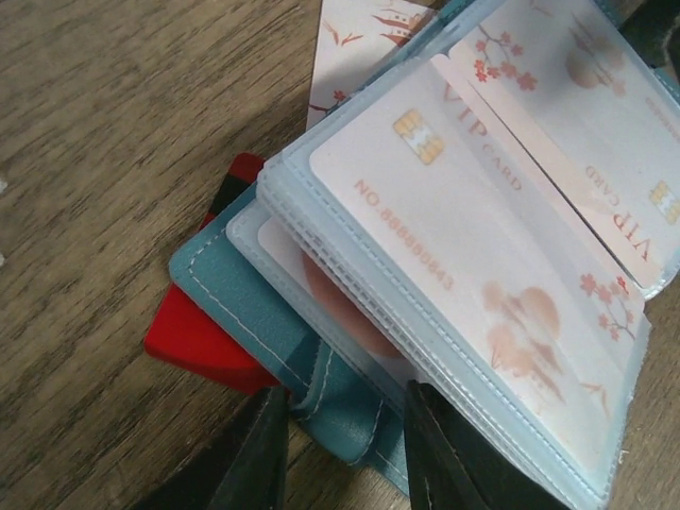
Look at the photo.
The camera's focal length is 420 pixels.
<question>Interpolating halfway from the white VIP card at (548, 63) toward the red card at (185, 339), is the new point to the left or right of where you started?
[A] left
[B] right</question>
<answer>A</answer>
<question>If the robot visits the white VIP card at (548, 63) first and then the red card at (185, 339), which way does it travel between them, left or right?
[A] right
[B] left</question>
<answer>B</answer>
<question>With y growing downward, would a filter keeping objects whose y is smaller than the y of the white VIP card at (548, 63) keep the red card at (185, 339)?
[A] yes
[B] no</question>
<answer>B</answer>
